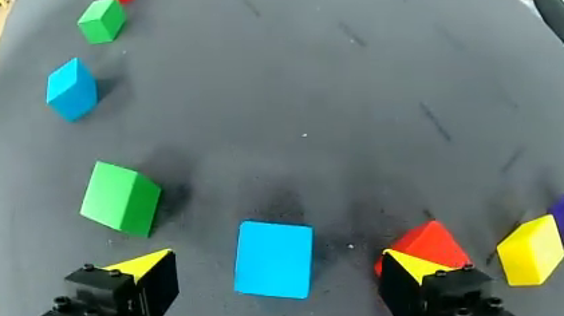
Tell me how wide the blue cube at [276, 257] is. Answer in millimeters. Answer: 30 millimetres
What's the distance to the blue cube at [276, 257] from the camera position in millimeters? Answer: 105 millimetres
